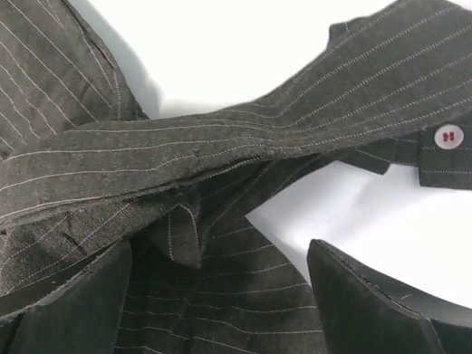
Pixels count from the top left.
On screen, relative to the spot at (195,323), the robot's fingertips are higher.
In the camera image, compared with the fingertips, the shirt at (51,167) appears higher.
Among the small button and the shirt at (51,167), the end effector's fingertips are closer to the shirt.
